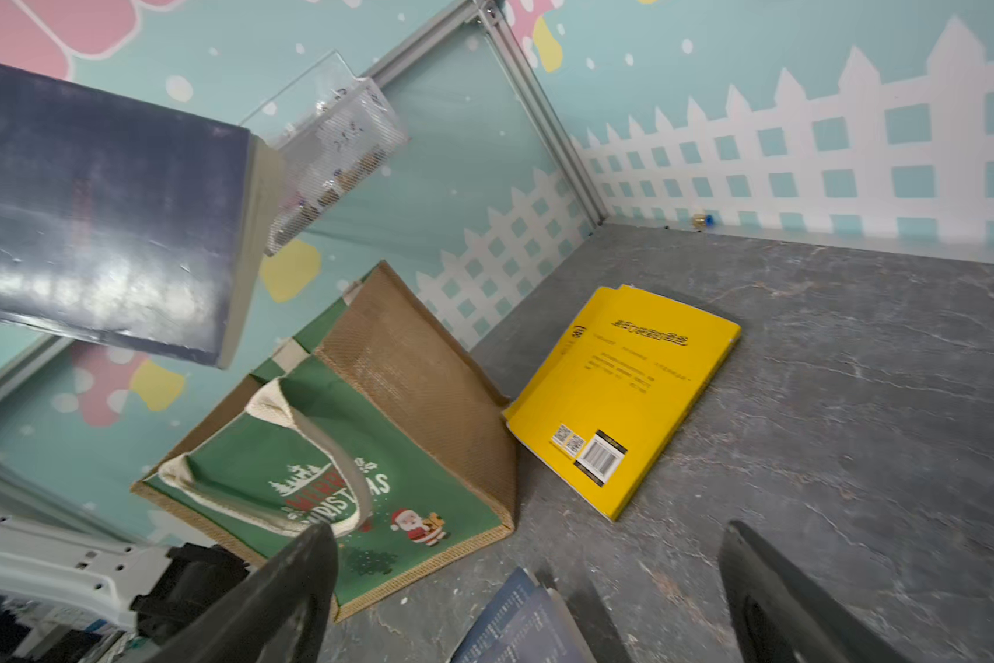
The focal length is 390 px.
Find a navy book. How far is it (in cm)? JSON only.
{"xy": [98, 203], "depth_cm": 22.2}
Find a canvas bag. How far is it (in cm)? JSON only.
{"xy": [374, 475], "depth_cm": 36.0}
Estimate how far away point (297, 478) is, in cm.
34.7
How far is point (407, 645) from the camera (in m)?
0.368
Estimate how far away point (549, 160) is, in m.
0.782
